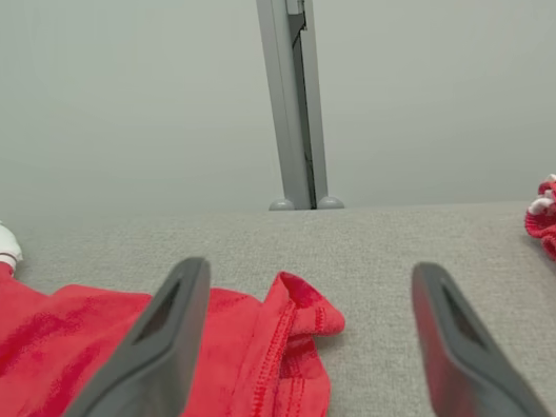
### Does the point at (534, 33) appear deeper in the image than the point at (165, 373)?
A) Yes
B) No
A

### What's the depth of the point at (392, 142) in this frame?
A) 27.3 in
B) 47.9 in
A

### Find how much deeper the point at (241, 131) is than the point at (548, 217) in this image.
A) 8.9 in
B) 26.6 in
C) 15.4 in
C

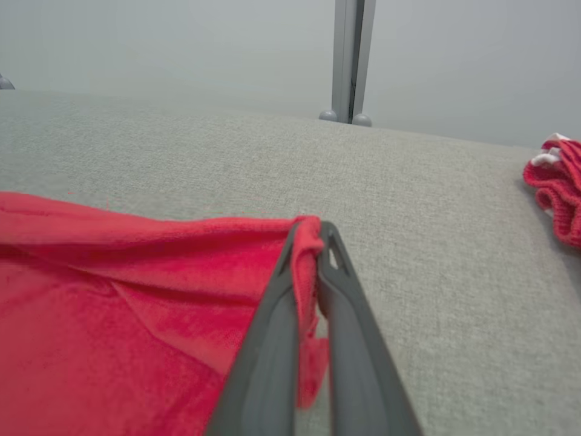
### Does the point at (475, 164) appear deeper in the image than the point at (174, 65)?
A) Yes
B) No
B

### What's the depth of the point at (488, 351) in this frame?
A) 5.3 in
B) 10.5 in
A

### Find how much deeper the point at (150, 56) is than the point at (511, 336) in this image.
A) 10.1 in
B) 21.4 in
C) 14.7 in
B

